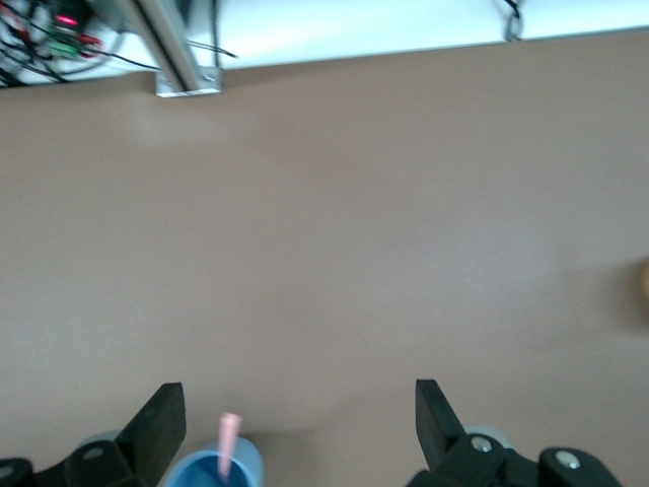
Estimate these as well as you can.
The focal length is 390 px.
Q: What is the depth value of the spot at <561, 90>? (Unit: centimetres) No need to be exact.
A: 53cm
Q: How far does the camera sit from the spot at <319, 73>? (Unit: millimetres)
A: 535mm
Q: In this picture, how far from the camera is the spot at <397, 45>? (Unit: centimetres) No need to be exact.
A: 54cm
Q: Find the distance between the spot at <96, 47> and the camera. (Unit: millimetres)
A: 535mm
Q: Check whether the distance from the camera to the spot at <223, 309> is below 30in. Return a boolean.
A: true
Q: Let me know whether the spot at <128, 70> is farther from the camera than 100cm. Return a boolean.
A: false
